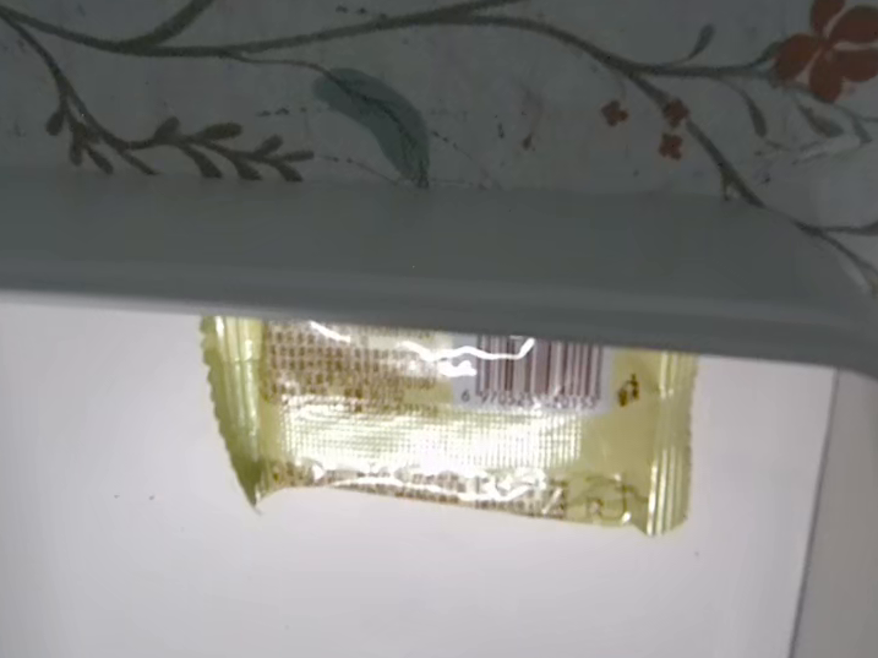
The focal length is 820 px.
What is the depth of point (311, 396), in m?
0.138
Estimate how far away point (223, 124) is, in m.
0.147
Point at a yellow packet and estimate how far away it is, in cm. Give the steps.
Pixel: (521, 425)
Edges: (216, 406), (688, 442)
Size in the image = √((688 - 216)² + (442 - 406)²) = 473 px
Real size ≈ 8.1 cm
Distance from the camera = focal length · real size / size in the image = 820 · 8.1 / 473 = 14.0 cm
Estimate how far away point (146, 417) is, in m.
0.161
